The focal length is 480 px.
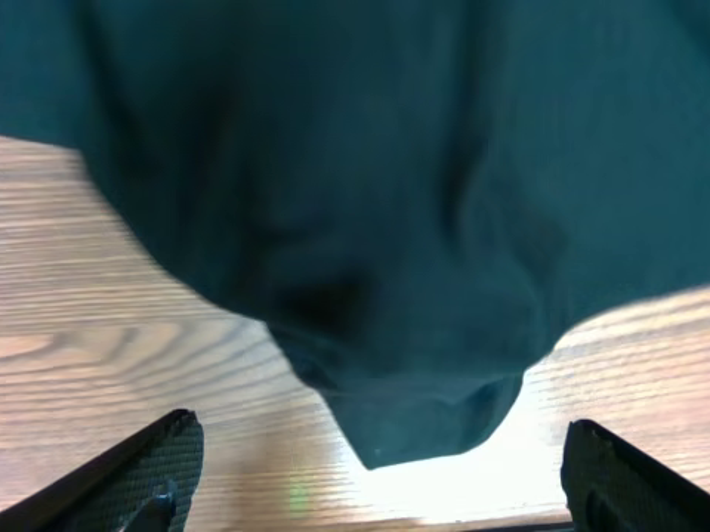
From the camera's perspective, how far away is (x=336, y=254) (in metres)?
0.23

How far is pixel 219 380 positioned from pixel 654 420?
0.28 m

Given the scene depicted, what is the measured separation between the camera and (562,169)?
0.22 metres

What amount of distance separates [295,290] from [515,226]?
0.370 ft

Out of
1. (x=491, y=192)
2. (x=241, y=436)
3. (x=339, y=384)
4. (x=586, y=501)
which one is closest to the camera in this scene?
(x=586, y=501)

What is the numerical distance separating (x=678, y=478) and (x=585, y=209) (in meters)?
0.18

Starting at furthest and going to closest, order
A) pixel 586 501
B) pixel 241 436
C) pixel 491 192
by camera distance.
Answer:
1. pixel 241 436
2. pixel 491 192
3. pixel 586 501

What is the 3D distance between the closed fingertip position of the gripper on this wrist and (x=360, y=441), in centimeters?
17.6

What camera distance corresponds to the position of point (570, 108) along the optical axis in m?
0.21

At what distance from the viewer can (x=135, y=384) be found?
0.28 m

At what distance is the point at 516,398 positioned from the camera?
0.28 metres

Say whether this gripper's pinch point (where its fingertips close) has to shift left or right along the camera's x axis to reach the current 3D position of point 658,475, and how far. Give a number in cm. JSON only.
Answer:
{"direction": "right", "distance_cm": 3.8}

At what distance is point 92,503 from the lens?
64 millimetres

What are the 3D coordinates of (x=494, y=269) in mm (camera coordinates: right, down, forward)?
(70, 2, 236)

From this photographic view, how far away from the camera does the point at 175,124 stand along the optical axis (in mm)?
211

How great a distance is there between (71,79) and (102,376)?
6.37 inches

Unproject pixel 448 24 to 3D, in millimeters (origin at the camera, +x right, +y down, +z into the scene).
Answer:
(38, -97, 191)

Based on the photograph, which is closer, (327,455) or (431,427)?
(431,427)

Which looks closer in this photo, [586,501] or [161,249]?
[586,501]

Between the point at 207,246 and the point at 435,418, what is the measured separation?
0.496ft

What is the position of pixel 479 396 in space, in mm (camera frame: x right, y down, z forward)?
(70, 73, 262)

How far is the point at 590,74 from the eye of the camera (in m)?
0.20

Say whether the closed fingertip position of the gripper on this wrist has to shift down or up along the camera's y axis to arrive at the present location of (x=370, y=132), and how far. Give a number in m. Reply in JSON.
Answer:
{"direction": "up", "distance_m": 0.092}

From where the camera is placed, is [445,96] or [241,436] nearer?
[445,96]

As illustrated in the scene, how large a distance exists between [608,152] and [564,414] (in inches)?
6.61

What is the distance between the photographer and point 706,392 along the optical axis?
0.940ft

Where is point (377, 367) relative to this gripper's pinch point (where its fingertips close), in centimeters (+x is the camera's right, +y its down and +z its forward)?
(0.6, 1.7, 14.7)
